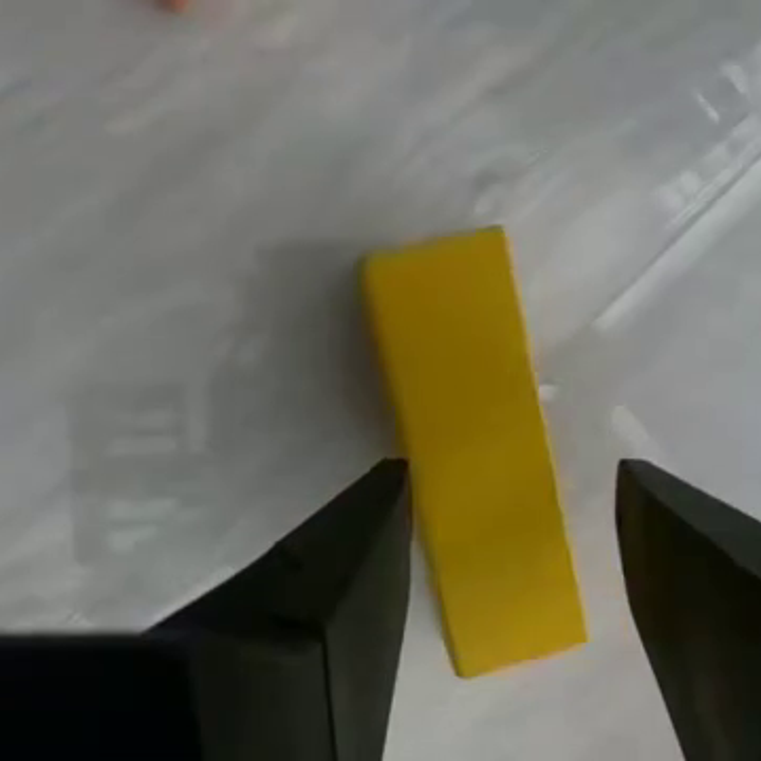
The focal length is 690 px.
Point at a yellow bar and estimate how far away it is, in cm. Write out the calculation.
Location: (440, 286)
Opposite edges: (431, 242), (517, 661)
Size in pixels = sqrt((517 - 431)^2 + (661 - 242)^2) = 428 px
Real size: about 7.1 cm
Depth = focal length * real size / size in pixels = 690 * 7.1 / 428 = 11.4 cm
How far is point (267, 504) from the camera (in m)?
0.13
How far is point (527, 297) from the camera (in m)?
0.13
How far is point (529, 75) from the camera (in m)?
0.13
